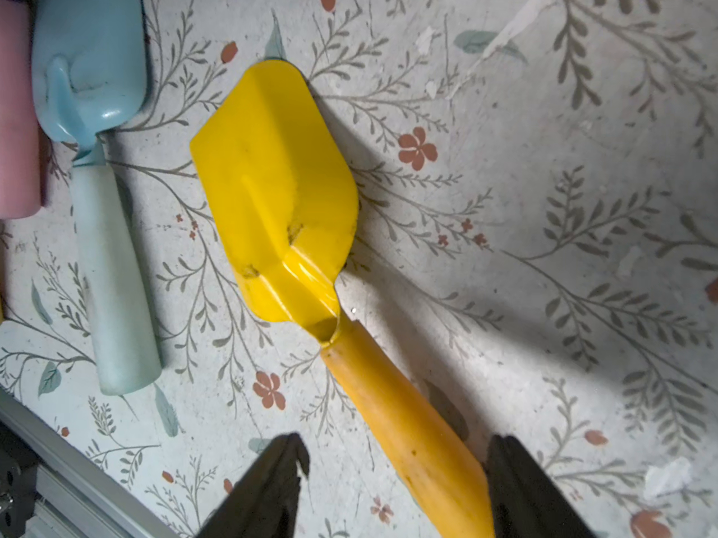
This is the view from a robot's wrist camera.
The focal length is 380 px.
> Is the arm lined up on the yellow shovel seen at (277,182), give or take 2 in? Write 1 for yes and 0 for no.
0
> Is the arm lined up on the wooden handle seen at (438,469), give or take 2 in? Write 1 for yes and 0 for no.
1
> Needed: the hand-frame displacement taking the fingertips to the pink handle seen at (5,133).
7.7 in to the left, 1.9 in up, 4.9 in forward
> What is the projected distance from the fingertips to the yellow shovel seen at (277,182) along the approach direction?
2.3 in
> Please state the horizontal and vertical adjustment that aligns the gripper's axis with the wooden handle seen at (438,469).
0.5 in to the right, 1.2 in down
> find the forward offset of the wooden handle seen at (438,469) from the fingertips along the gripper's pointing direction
0.6 in
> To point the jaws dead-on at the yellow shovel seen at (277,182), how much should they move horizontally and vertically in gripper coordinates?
1.6 in to the left, 1.9 in up
